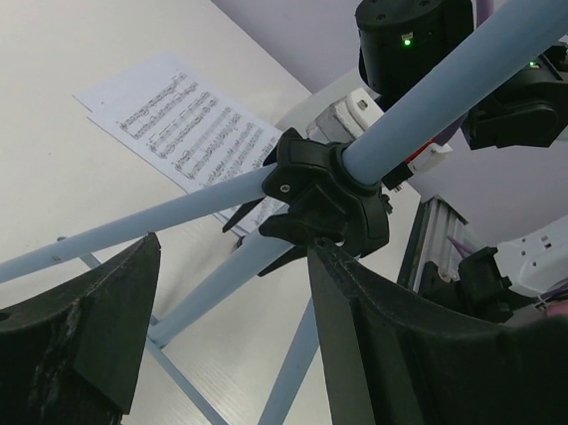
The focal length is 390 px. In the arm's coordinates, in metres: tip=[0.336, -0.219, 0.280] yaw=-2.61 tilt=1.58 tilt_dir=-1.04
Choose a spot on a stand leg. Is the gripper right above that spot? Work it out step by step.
Stand leg: pixel (303, 348)
Spot straight below the gripper: (95, 397)
Gap right in the image ≈ 0.063 m
Gap up in the image ≈ -0.013 m (measured in the arm's xy plane; from this camera angle, the point appears above the landing spot)
Image right, in the arm's axes = (cos(yaw), sin(yaw)) = (cos(-2.61), sin(-2.61)) = (-0.862, -0.507)
Image up, in the arm's axes = (-sin(yaw), cos(yaw)) = (0.507, -0.862)
Move = gap right × image right + gap up × image up = 0.063 × (-0.862, -0.507) + (-0.013) × (0.507, -0.862) = (-0.061, -0.021) m
Target = tip + move = (0.336, -0.219) + (-0.061, -0.021) = (0.275, -0.240) m
Length of the move = √((-0.061)² + (-0.021)²) = 0.065 m
Lined up (within 0.02 m)? 0.065 ≥ 0.02, so no
